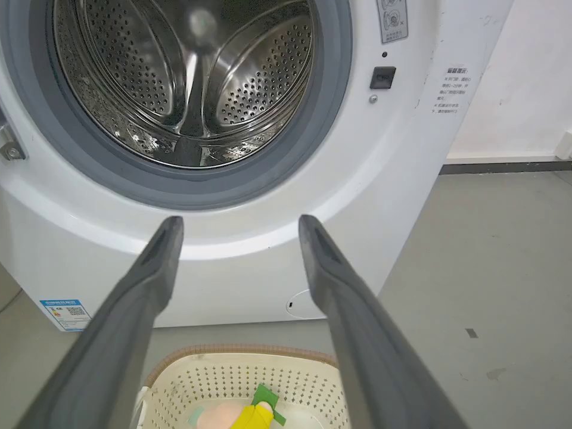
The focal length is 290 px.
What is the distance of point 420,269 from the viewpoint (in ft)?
2.53

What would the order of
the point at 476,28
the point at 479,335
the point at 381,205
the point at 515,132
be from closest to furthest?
the point at 476,28, the point at 381,205, the point at 479,335, the point at 515,132

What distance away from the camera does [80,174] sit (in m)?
0.33

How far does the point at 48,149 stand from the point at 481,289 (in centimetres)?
88.6

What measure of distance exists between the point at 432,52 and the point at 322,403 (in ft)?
1.64

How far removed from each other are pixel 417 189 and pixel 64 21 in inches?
19.00

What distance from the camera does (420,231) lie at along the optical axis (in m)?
0.87

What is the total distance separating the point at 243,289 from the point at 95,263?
238mm

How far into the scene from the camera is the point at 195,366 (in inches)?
16.76

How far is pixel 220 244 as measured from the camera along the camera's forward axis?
43.8cm

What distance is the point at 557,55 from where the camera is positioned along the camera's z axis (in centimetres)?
88.1

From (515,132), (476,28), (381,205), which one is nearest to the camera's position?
(476,28)

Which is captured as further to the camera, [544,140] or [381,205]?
[544,140]

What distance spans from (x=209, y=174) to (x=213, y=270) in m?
0.15

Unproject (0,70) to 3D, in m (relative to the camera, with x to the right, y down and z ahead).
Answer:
(-0.282, -0.144, 0.241)

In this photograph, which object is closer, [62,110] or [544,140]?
[62,110]

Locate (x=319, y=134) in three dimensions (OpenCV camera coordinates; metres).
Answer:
(0.037, -0.093, 0.347)

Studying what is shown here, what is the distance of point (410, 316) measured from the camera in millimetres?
666

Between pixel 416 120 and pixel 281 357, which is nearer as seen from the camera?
pixel 416 120

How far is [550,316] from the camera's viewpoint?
694mm

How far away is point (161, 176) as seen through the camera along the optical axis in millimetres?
409

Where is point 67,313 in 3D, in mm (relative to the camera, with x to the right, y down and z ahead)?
(-399, 183, 481)

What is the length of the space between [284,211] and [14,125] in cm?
34.1
